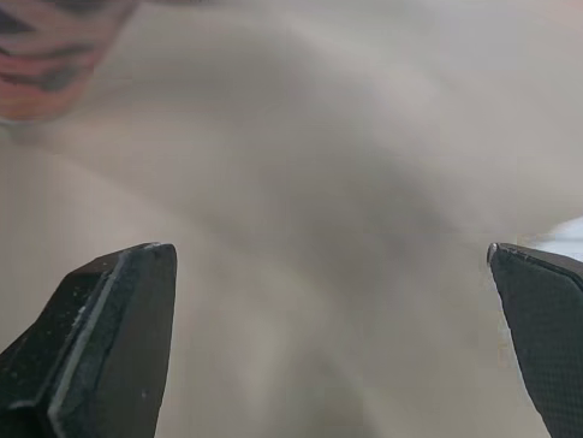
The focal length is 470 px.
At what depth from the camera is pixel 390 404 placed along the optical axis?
11.1cm

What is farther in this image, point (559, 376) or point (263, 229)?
point (263, 229)

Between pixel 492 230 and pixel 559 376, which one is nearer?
pixel 559 376

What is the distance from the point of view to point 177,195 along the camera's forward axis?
6.19 inches

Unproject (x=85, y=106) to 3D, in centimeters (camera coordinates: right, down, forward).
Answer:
(-8.3, -4.5, 18.9)

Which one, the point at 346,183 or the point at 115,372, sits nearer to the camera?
the point at 115,372

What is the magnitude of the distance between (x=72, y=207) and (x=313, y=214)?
7.7cm

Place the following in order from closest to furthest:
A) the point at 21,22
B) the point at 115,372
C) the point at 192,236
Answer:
the point at 115,372 → the point at 21,22 → the point at 192,236

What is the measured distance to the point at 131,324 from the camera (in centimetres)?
6.9

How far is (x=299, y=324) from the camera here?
0.416ft

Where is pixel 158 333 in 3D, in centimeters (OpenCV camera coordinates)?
(-2.4, 2.0, 8.3)

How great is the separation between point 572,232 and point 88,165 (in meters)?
0.166

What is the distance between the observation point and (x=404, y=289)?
13.5cm

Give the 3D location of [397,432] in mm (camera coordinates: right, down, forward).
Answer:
(24, 48, 107)

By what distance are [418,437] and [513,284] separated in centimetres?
4.1

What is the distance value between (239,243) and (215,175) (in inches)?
1.30

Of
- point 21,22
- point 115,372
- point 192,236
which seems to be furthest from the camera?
point 192,236

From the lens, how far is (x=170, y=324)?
93 mm

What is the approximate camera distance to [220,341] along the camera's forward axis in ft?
0.394

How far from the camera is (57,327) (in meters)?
0.062

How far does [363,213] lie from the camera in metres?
0.157

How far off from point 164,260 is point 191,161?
8.3 centimetres
